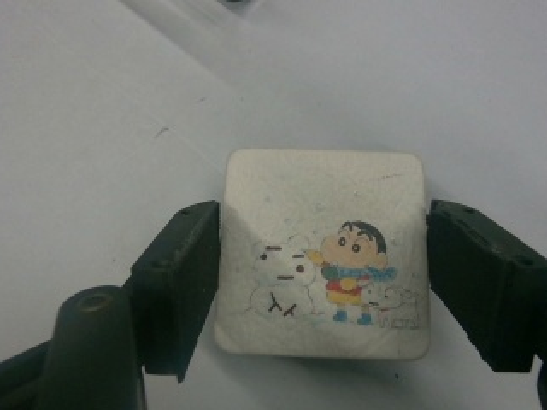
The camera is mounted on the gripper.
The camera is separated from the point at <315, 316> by 0.088m.
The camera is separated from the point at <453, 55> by 0.138m.
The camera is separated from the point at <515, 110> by 0.131m.
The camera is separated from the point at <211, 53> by 0.145m.
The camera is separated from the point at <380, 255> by 0.090m.
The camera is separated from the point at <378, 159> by 0.097m.
